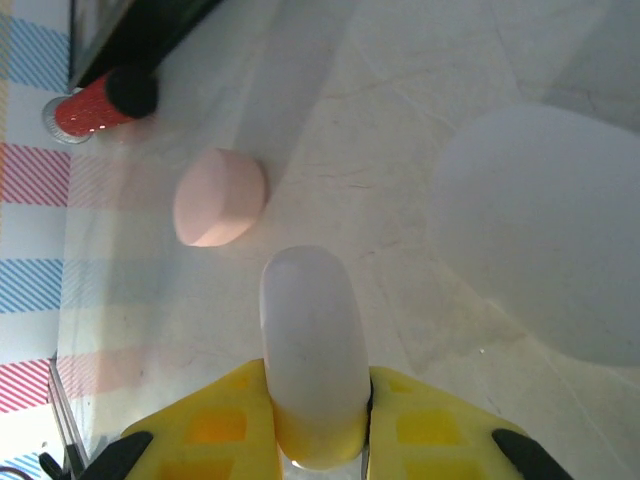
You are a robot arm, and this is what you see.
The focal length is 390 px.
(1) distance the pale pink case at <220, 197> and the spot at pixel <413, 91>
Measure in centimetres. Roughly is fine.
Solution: It's about 9 cm.
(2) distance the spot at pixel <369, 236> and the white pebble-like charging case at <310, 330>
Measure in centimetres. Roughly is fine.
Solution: It's about 8 cm.
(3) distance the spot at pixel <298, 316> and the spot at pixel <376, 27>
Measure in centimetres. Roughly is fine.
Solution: It's about 12 cm.
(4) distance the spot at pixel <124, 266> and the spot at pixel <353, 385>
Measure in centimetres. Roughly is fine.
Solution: It's about 34 cm.
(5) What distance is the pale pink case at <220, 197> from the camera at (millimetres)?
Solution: I'd estimate 176 mm.
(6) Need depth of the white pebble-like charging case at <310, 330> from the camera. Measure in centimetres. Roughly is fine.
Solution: The depth is 7 cm.
